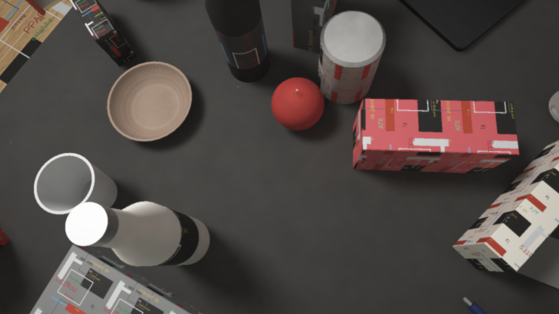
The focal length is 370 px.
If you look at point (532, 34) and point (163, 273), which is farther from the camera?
point (532, 34)

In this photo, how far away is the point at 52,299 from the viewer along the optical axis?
440 millimetres

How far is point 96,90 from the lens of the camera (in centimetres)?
55.3

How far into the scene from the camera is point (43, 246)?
1.626ft

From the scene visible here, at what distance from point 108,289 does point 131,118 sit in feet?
0.748

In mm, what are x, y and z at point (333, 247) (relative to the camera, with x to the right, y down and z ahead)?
(67, 114, 470)

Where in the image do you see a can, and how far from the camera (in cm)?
[349,55], 41.8 cm

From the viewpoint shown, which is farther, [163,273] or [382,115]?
[163,273]

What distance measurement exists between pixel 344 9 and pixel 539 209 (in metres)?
0.368

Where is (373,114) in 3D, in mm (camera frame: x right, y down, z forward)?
(105, -47, 418)

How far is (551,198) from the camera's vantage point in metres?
0.384

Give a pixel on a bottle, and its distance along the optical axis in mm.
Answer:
(140, 233), 313 mm

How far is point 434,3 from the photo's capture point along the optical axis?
540mm

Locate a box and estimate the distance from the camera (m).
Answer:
(434, 135), 0.406 m

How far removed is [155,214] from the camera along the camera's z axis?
1.111ft

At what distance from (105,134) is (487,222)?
50.6 centimetres

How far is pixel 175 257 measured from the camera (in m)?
0.383

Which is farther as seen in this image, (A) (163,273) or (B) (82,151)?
(B) (82,151)

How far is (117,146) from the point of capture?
527mm

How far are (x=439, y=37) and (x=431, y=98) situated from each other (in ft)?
0.318
